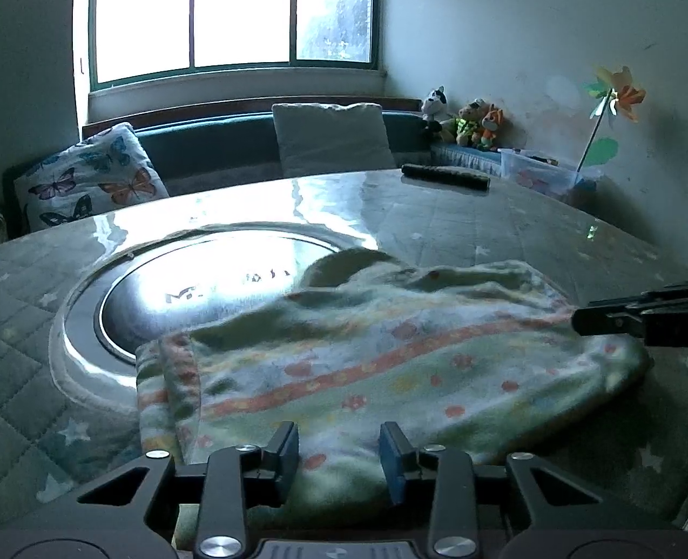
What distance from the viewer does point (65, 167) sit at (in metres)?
1.35

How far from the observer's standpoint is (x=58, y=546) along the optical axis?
0.04m

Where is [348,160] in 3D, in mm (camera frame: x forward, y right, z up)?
(1984, 21, 611)

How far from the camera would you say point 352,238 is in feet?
1.40

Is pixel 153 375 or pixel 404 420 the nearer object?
pixel 404 420

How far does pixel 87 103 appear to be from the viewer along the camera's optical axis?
6.280 ft

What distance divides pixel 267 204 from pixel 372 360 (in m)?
0.38

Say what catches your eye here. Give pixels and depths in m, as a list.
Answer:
- round inset plate [206,290]: 0.330 m
- table [524,214]: 0.559 m

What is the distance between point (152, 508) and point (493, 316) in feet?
0.78

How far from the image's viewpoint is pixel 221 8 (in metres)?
2.22

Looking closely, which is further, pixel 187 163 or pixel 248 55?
pixel 248 55

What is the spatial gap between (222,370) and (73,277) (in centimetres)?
26.5

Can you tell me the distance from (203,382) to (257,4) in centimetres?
297.7

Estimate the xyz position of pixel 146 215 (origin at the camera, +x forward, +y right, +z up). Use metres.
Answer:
(0.529, -0.286, 0.101)

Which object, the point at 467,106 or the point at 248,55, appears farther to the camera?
the point at 248,55

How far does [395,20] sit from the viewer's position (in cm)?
254.5

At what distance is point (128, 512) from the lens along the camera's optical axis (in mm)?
60

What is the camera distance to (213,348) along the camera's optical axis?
22.8cm
